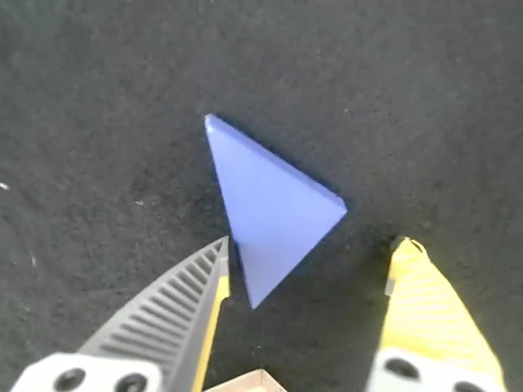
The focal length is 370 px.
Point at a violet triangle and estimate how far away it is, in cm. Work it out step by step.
Location: (270, 204)
Endpoints: (226, 212), (325, 187)
Size in the image = sqrt((325 - 226)**2 + (212 - 187)**2) = 102 px
Real size ~ 3.0 cm
Depth = focal length * real size / size in the image = 370 * 3.0 / 102 = 10.9 cm
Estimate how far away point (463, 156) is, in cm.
10.0
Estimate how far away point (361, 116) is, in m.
0.10
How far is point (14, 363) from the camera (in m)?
0.15
